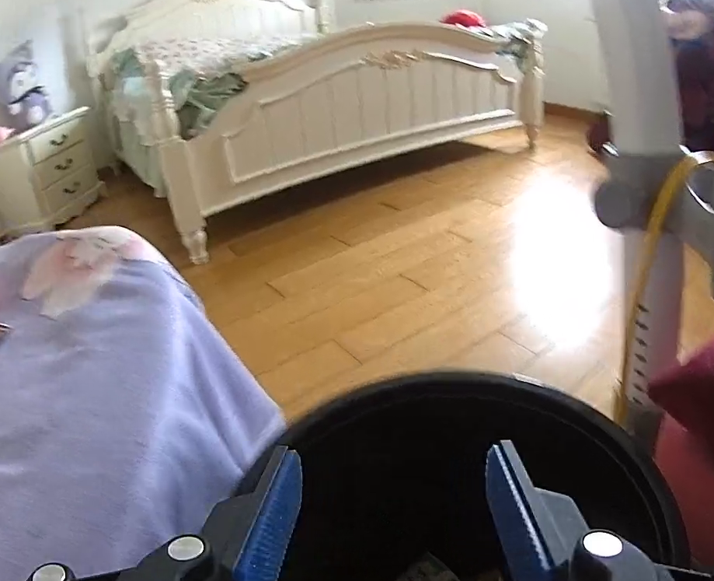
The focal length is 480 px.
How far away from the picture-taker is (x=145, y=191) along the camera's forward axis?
2.40 m

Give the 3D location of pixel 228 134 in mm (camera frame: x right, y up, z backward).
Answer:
(-425, 516, -1487)

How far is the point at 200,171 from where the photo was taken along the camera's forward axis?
147.4 centimetres

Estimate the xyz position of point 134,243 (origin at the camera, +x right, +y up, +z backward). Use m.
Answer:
(-0.167, 0.038, -0.331)

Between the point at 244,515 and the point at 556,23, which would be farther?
the point at 556,23

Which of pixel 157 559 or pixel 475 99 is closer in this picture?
pixel 157 559

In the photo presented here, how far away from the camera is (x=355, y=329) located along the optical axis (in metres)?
1.15

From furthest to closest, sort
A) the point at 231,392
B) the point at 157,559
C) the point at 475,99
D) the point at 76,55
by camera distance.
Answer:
the point at 76,55 > the point at 475,99 > the point at 231,392 > the point at 157,559

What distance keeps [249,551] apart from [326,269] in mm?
1345

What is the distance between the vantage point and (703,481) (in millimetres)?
274

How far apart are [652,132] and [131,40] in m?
3.35

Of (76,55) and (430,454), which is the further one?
(76,55)

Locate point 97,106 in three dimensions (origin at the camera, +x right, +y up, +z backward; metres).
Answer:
(-1.736, 1.260, -2.692)

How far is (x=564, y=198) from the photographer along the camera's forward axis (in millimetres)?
1721

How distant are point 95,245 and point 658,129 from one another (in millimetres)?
480

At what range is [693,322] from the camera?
1.00 m

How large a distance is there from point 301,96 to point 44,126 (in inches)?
61.72

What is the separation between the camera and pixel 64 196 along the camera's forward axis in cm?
226.7

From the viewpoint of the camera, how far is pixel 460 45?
73.26 inches

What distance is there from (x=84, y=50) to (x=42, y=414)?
11.026ft

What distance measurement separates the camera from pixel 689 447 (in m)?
0.30

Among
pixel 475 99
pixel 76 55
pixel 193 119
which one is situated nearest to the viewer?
pixel 193 119

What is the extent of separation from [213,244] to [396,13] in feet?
9.31
